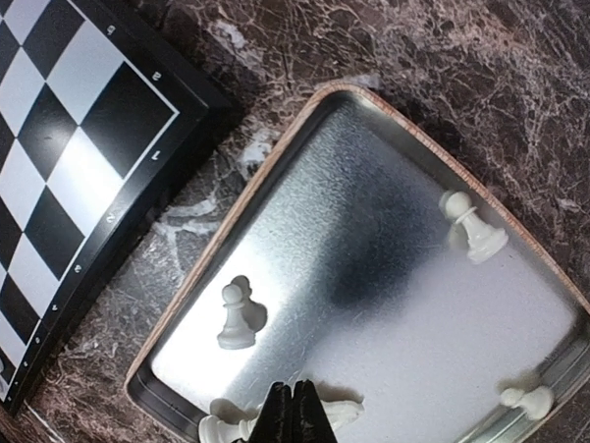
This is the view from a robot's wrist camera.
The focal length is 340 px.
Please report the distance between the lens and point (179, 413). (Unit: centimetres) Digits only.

14.7

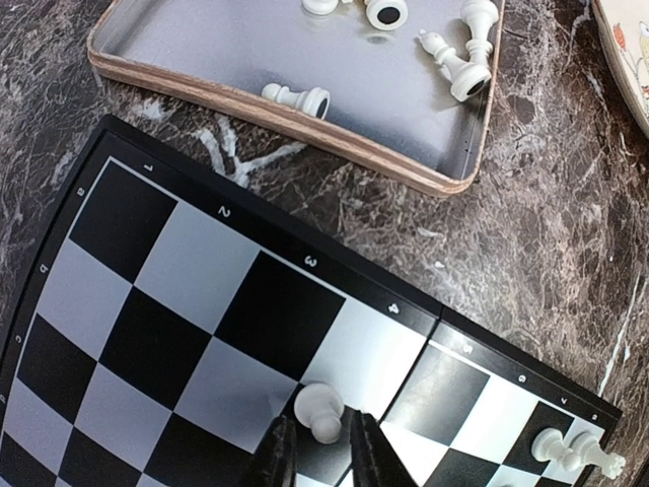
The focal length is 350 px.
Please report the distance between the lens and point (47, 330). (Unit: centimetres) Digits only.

9.9

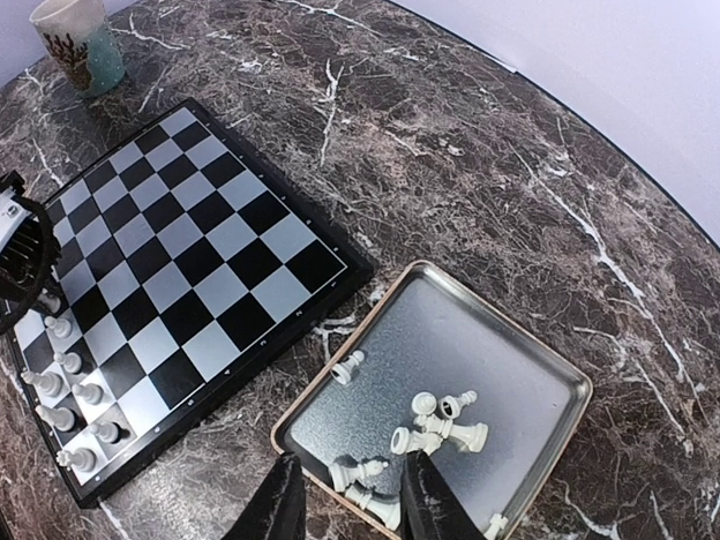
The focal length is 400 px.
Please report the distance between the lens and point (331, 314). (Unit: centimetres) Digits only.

28.4

